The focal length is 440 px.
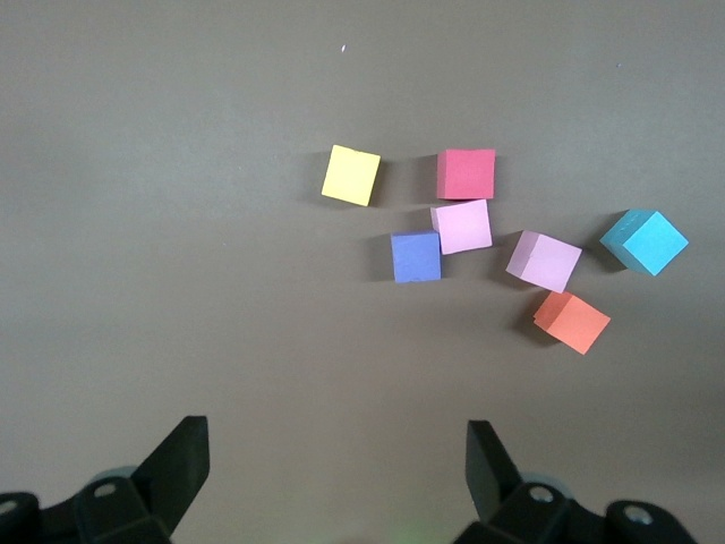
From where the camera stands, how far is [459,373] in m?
0.64

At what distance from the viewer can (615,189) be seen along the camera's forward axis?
59.9cm

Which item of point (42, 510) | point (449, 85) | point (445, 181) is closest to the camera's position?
point (42, 510)

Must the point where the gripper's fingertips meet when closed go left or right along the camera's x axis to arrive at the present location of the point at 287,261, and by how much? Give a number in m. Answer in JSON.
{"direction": "left", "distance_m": 0.100}

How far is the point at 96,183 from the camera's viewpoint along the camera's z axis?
0.60 m

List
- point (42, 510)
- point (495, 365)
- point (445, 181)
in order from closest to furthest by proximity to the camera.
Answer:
1. point (42, 510)
2. point (445, 181)
3. point (495, 365)

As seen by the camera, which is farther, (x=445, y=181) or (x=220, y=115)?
(x=220, y=115)

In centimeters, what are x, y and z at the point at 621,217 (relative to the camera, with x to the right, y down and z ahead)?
(35.5, -8.3, 60.6)

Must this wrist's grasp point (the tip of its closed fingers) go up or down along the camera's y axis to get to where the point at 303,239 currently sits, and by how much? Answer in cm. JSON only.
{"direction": "up", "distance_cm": 11.4}

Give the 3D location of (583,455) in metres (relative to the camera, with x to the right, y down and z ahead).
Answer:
(0.332, 0.271, 0.663)

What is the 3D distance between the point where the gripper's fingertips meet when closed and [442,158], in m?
0.47

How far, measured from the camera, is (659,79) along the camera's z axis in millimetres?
573

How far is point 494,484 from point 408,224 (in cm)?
51.0

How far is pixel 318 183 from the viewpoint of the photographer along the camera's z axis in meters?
0.60

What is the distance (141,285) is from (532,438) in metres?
0.62

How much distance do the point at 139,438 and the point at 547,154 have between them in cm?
72.3

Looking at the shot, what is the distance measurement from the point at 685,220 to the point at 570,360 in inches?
9.89

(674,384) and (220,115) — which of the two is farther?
(674,384)

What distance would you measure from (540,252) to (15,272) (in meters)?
0.72

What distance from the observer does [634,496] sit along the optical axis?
67.3 centimetres

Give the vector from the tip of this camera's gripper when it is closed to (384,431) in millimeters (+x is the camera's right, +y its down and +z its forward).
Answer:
(38, 170, 495)

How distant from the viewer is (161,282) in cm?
62.2

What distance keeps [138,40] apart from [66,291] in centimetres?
36.1

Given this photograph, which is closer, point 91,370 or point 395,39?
point 395,39

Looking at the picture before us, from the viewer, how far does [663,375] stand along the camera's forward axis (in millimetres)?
640

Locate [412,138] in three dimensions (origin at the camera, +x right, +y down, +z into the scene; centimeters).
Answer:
(6.3, -18.5, 58.9)

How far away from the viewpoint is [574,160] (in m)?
0.59
